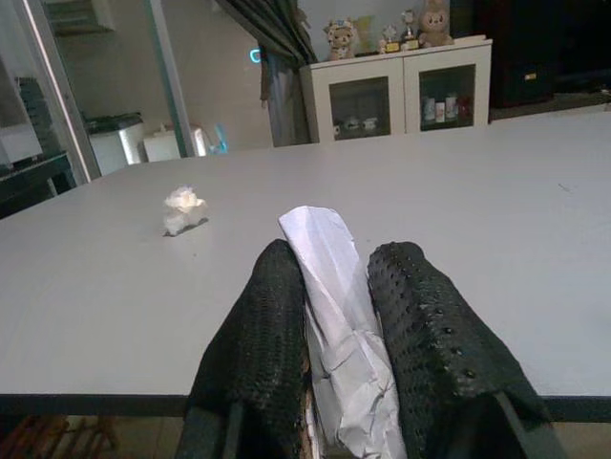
- Which is more close to camera, the paper scrap at pixel (334, 326) or the spot at pixel (77, 389)?
- the paper scrap at pixel (334, 326)
- Which is more close to camera, the spot at pixel (414, 271) or the spot at pixel (510, 251)?
- the spot at pixel (414, 271)
- Which is more close to camera, the spot at pixel (6, 185) or the spot at pixel (326, 314)?
- the spot at pixel (326, 314)
